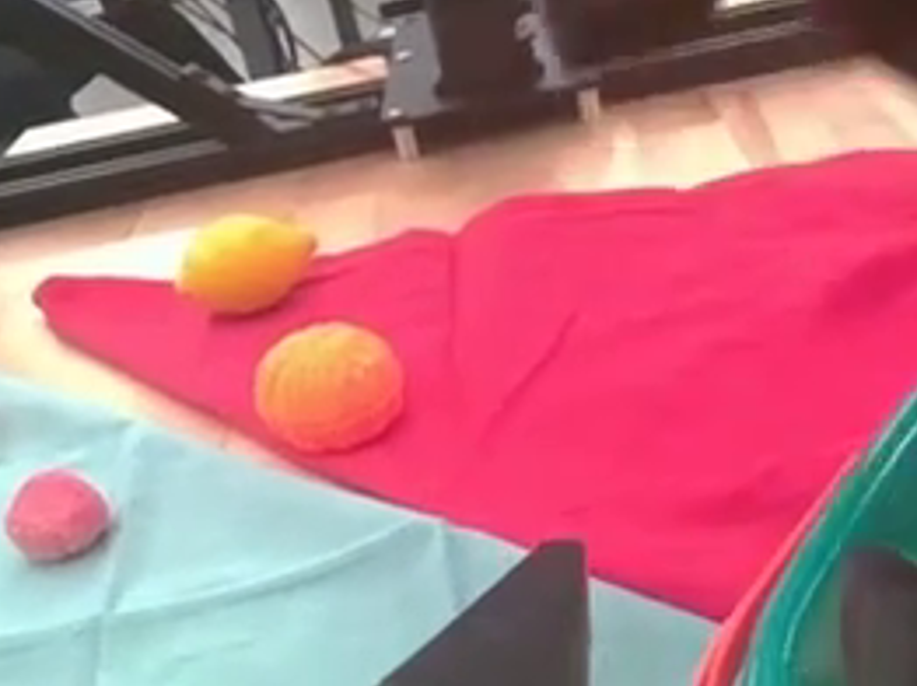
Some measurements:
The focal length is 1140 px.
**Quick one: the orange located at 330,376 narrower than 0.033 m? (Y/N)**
N.

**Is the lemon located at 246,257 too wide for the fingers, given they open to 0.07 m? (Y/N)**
N.

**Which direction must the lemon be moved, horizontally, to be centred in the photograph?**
Right.

